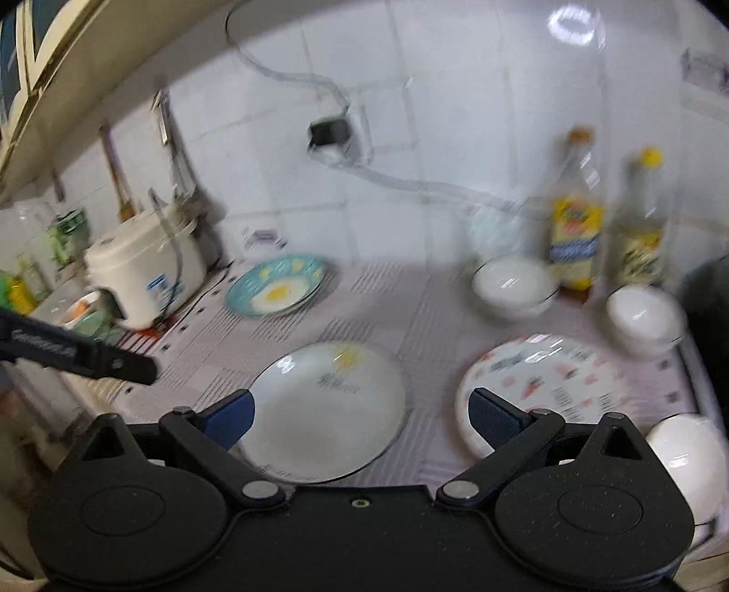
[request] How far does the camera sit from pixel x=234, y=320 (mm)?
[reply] 600 mm
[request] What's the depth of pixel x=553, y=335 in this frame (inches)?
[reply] 16.4 in
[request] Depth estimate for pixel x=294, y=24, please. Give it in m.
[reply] 0.407 m
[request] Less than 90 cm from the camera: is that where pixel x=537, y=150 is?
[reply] yes
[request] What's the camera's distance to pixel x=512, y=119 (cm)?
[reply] 39.3 cm
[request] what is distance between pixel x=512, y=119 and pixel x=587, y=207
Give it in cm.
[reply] 16.2 cm
